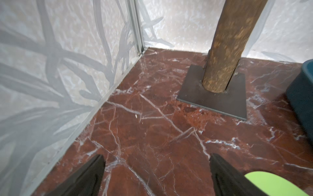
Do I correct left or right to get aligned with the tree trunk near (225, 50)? right
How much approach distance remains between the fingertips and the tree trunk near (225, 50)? 14.4 cm
